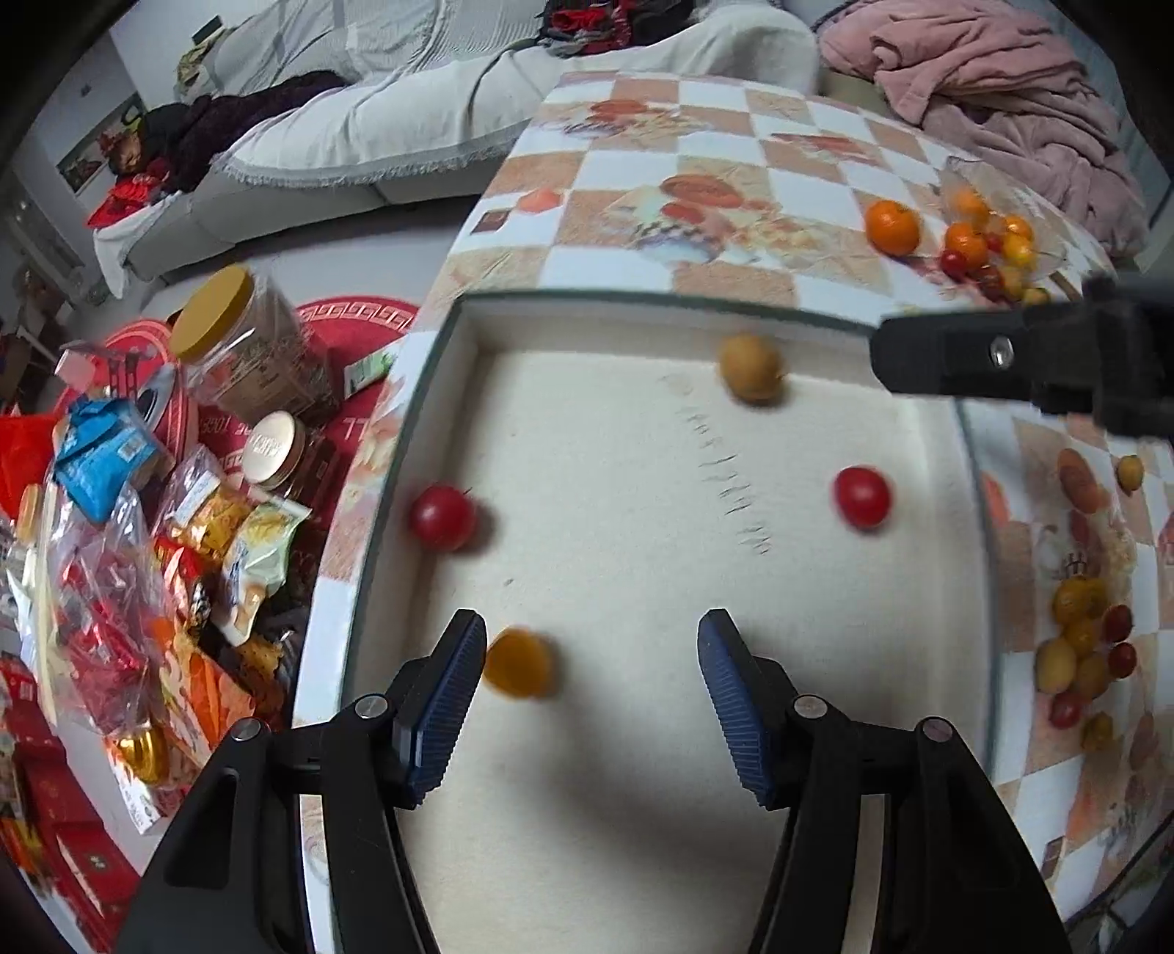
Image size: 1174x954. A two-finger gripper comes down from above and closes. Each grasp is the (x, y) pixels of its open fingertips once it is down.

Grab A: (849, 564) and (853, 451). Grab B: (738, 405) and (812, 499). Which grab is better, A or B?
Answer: A

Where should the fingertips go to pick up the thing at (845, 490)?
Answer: [[817, 456], [888, 553]]

